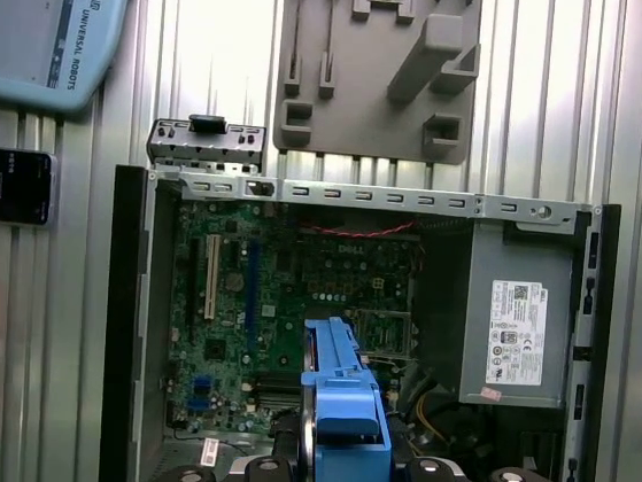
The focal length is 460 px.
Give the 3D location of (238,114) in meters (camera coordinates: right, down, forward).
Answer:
(-0.089, -0.135, 0.488)

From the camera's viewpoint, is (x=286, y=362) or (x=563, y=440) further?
(x=286, y=362)

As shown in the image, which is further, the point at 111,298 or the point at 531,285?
the point at 531,285

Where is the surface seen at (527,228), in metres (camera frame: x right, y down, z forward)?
(0.147, -0.008, 0.328)

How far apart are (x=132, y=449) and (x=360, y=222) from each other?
0.288m

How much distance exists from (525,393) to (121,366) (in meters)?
0.296

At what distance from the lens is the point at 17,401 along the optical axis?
1.536 feet

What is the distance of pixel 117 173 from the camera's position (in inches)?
12.13

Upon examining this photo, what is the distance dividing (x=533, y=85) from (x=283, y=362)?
40.4 cm

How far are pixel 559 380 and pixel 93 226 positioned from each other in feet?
1.507

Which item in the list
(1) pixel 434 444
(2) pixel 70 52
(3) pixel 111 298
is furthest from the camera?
(1) pixel 434 444

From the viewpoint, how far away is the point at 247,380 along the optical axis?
46.5cm

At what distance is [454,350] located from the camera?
1.167 ft

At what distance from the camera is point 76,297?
0.474 m

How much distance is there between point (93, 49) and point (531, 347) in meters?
0.475

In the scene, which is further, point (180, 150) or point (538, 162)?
point (538, 162)

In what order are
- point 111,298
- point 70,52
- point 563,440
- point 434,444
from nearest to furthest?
point 111,298, point 563,440, point 70,52, point 434,444

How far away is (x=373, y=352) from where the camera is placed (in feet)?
1.522

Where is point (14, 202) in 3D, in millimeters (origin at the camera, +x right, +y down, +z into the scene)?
(-318, -40, 458)

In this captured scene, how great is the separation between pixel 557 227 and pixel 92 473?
1.686 ft

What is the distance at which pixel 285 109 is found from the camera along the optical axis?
44.7 centimetres

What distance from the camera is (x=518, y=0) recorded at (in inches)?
20.03

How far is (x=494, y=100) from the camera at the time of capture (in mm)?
505
